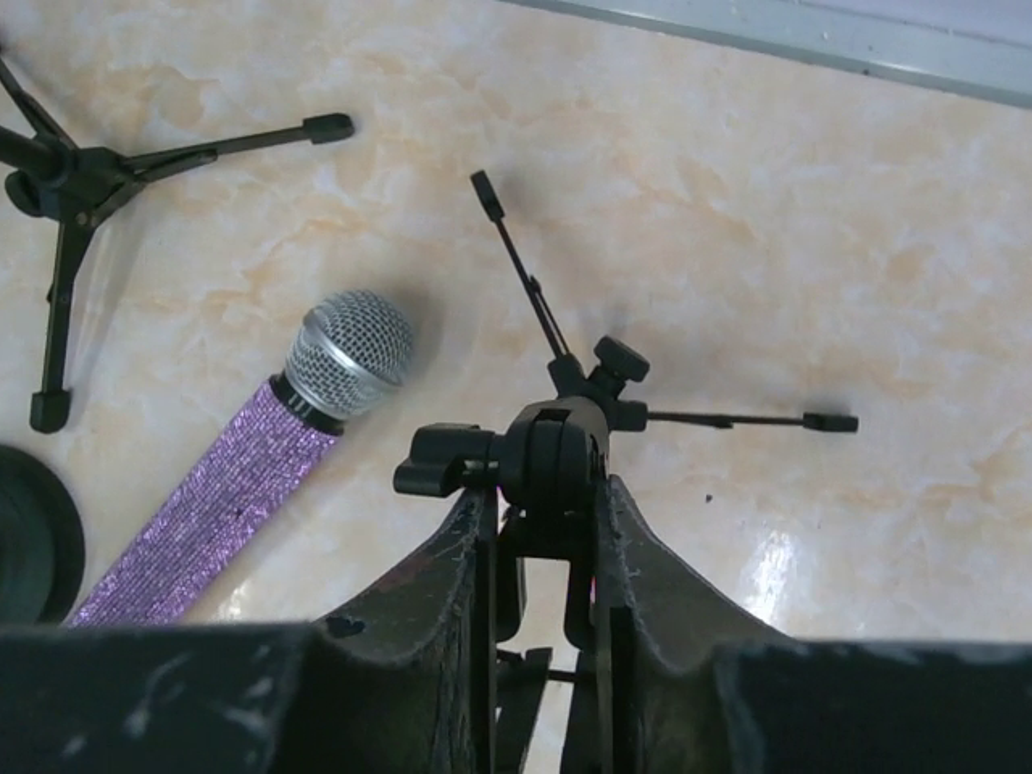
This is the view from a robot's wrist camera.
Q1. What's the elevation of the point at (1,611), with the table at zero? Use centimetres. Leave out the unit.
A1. 1.6

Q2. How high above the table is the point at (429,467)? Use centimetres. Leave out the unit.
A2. 19.2

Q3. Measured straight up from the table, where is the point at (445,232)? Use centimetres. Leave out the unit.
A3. 0.0

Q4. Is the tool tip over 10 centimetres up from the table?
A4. Yes

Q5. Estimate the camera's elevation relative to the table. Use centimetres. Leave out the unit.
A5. 32.2

